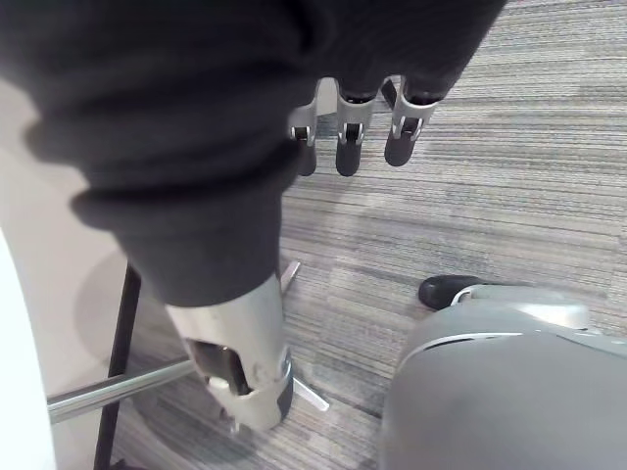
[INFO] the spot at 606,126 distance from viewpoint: 48.5 cm
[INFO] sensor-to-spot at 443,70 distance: 6.3 cm
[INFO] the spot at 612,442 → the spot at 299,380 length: 62.9 cm
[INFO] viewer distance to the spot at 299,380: 65.3 cm
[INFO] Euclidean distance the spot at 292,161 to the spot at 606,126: 68.1 cm
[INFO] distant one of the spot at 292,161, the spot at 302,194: The spot at 302,194
